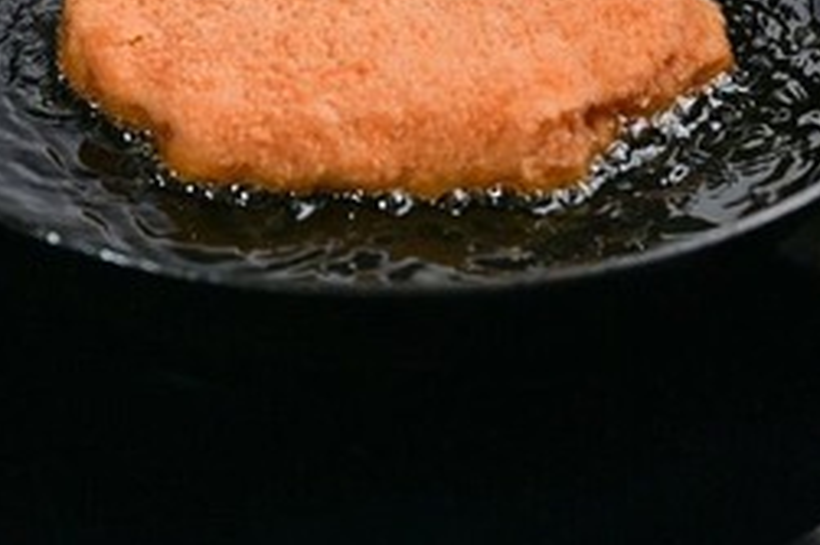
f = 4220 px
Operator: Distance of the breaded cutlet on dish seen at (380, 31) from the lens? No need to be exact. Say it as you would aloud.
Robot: Eighty-one centimetres
